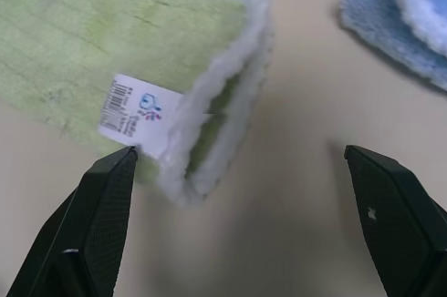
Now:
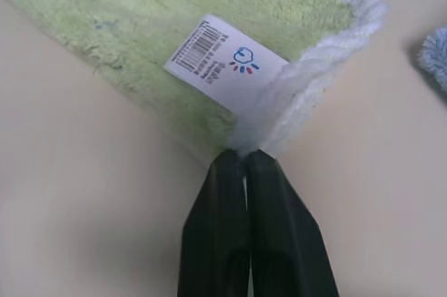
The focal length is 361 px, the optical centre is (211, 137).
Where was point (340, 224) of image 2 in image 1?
[301, 198]
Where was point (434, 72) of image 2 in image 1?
[356, 30]
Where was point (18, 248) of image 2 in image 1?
hidden
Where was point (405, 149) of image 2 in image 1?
[345, 112]
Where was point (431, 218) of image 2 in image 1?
hidden
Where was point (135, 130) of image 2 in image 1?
hidden
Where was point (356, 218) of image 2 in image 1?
[314, 189]
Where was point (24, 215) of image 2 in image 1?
hidden
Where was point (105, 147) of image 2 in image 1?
hidden
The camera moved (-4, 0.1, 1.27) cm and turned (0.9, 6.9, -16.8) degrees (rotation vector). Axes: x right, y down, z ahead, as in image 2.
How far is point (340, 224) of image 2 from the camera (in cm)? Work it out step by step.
Same point in image 1: (301, 198)
Lens distortion: small
Without the rotation = (301, 198) rotated by (-0.9, -6.9, 16.8) degrees = (235, 219)
Shift in x = 235 − 340 = -105 px
Pixels from centre = 235 − 211 = 24 px
Depth = (focal length × move right − pixels from centre × move ahead) / shift = (361 × (-4) − 24 × 1.27) / (-105) = (-1444 − 30.48) / (-105) = -1474.48 / (-105) = 14.0 cm
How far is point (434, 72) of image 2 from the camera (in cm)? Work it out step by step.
Same point in image 1: (356, 30)
Lens distortion: small
Without the rotation = (356, 30) rotated by (-0.9, -6.9, 16.8) degrees = (330, 79)
Shift in x = 330 − 434 = -104 px
Pixels from centre = 330 − 211 = 119 px
Depth = (focal length × move right − pixels from centre × move ahead) / shift = (361 × (-4) − 119 × 1.27) / (-104) = (-1444 − 151.13) / (-104) = -1595.13 / (-104) = 15.3 cm
